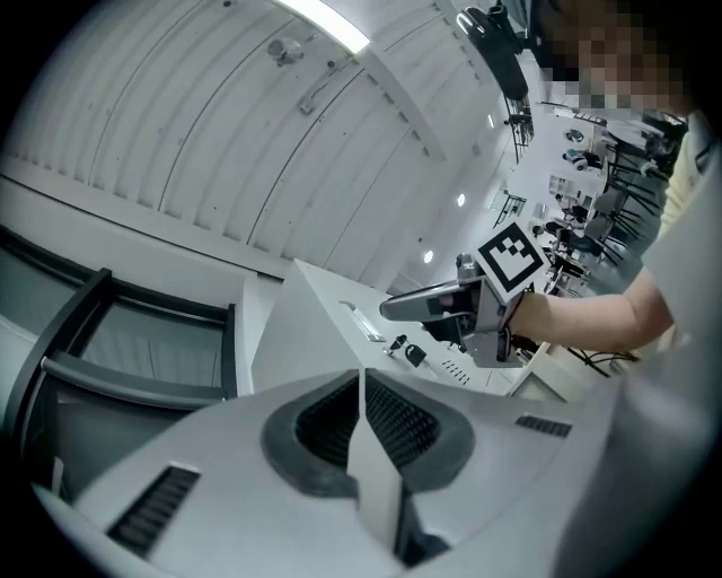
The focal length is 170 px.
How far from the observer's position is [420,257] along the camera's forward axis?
5960 mm

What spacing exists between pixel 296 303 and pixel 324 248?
133.1 cm

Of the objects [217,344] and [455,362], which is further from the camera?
[217,344]

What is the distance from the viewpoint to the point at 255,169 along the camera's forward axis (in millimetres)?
942

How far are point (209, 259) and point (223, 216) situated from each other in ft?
1.18

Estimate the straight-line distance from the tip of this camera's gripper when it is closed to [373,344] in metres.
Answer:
0.12

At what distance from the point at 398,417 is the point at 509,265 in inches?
6.32

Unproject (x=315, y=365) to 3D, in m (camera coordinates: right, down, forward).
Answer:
(-0.069, 0.112, 0.232)

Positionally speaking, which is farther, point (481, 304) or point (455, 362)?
point (455, 362)

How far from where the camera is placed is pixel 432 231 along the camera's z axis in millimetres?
5548

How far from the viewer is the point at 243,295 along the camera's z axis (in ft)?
2.73

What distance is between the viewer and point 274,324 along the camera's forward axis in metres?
0.39

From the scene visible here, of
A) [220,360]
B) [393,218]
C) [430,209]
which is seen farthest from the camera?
[430,209]

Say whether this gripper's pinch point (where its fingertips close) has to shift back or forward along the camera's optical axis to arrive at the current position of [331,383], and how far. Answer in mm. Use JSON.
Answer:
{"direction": "back", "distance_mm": 22}

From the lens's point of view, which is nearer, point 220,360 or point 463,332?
point 463,332

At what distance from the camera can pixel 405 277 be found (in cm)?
587.6

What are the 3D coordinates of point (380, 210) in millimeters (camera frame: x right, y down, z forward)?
(189, -816, 1677)

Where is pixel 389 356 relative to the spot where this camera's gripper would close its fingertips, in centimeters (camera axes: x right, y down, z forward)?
(2.9, 3.9, 11.3)

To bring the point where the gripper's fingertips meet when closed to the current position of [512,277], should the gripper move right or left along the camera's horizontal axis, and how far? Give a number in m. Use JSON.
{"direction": "right", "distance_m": 0.134}

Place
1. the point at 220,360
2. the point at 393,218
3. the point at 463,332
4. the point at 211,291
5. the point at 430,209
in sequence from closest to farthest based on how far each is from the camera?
the point at 463,332
the point at 220,360
the point at 211,291
the point at 393,218
the point at 430,209

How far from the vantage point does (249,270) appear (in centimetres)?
109.6

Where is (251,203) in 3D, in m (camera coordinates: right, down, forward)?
(-0.820, -0.627, 1.048)

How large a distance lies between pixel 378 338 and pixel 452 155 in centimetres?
254.2

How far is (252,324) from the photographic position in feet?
2.25

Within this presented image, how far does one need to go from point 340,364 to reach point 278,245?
1392 mm

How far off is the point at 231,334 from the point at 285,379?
86.0 centimetres

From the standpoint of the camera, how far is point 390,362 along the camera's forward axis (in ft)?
0.68
